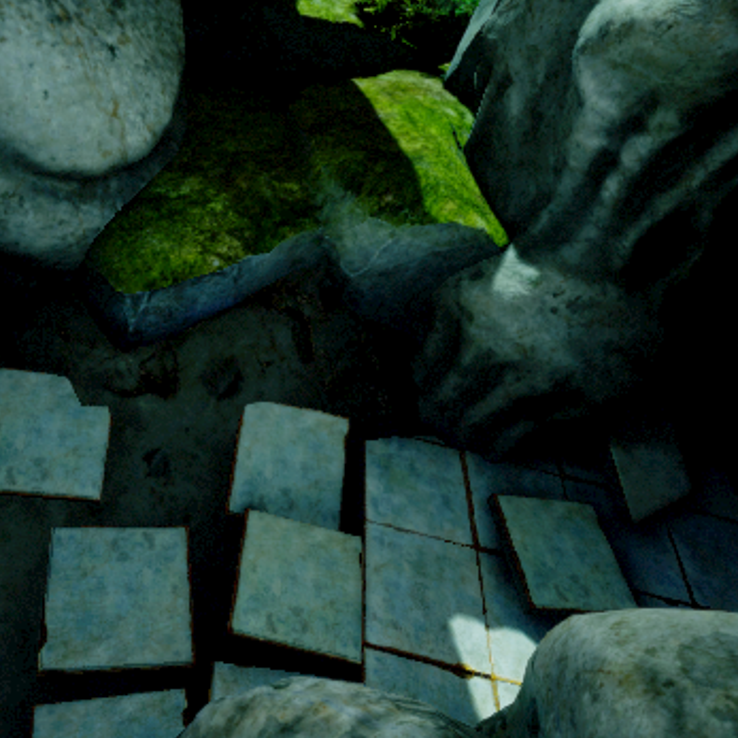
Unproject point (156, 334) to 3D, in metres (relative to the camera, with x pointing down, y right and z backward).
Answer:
(-0.22, -1.40, -4.31)

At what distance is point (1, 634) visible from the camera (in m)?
3.76

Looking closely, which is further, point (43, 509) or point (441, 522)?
point (441, 522)

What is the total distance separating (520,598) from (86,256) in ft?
11.7

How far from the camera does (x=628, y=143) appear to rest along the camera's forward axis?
14.2 ft

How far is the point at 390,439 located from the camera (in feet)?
17.6

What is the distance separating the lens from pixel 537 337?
4.73 metres

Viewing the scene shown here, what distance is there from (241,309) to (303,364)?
64 centimetres

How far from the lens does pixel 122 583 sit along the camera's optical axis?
4067 millimetres

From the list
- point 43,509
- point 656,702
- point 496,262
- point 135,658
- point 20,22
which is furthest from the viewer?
point 496,262

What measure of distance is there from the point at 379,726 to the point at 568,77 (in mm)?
4068

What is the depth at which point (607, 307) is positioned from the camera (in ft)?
15.7

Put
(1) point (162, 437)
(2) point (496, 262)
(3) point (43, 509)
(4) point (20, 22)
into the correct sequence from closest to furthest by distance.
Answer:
(4) point (20, 22)
(3) point (43, 509)
(1) point (162, 437)
(2) point (496, 262)

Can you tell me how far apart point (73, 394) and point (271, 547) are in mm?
1618

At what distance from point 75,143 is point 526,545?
3907 mm

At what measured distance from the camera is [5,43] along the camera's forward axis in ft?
10.4

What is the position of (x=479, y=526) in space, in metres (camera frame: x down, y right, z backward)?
(1.05, 0.72, -5.11)

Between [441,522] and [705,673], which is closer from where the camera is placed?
[705,673]

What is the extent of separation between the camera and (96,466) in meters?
4.25

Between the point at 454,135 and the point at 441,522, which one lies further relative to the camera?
the point at 454,135

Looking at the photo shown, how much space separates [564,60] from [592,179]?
2.64 ft

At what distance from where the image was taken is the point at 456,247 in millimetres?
4728

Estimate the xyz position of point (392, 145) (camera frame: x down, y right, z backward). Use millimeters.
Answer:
(-1642, 165, -4891)
